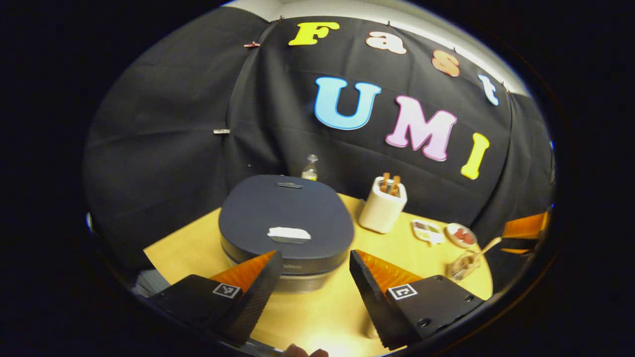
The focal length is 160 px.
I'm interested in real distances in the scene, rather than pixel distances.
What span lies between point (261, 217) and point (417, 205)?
848 mm

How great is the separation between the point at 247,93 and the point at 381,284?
3.462 feet

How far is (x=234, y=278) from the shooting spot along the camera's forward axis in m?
0.083

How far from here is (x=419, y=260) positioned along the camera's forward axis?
0.385 metres

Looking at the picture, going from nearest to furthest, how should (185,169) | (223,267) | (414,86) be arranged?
(223,267) → (414,86) → (185,169)

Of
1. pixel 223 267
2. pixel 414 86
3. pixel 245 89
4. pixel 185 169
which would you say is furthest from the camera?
pixel 245 89

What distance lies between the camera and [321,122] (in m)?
0.751

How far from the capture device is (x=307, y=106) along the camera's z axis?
2.412ft

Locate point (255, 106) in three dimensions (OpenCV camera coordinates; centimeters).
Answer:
(-36.2, -49.5, 78.3)

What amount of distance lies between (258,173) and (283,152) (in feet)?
0.768

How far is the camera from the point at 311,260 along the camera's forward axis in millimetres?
189

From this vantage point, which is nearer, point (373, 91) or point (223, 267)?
point (223, 267)

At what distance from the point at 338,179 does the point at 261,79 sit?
0.806m

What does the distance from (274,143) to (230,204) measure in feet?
2.185

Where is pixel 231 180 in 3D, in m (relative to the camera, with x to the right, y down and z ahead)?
(-0.576, -0.001, 0.949)

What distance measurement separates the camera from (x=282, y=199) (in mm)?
301

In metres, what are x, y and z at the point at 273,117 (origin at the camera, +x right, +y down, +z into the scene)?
(-0.240, -0.394, 0.778)

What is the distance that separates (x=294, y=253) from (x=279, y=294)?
183mm

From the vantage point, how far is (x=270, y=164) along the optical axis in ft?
2.962

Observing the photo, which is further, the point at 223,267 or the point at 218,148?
the point at 218,148

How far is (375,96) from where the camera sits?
63.7 cm

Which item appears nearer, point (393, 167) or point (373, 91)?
point (373, 91)

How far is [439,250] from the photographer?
435mm
